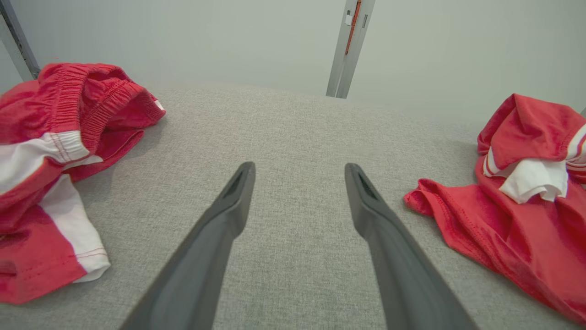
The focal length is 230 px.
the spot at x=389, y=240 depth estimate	7 centimetres.
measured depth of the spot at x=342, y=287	17 centimetres.
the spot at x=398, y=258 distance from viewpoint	6 centimetres.
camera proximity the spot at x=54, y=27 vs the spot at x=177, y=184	The spot at x=177, y=184.
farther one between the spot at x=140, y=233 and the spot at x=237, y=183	The spot at x=140, y=233.
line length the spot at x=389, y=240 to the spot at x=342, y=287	12 centimetres.
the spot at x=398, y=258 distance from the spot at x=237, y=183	6 centimetres.
